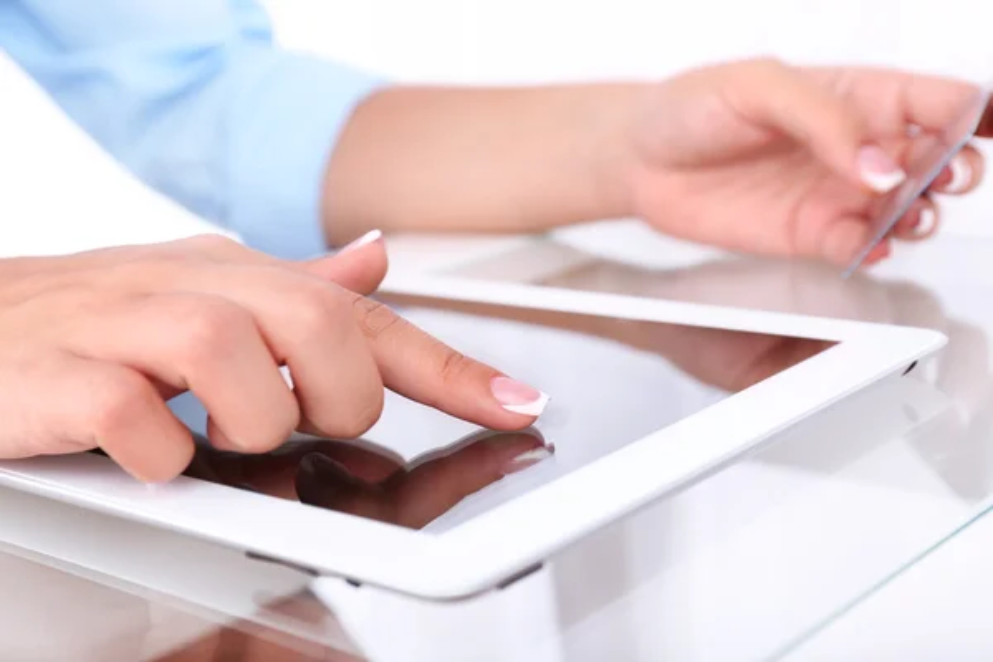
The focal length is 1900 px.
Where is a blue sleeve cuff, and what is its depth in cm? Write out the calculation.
Position in the image: (285, 146)
Opposite edges: (267, 252), (302, 55)
Size in the image = √((302 - 267)² + (252 - 55)²) = 200 px
True size ≈ 10.0 cm
Distance from the camera = focal length × true size / size in the image = 1900 × 10.0 / 200 = 95.0 cm
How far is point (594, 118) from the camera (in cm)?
87.6
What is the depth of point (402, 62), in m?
1.17
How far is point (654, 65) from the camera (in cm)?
106.4
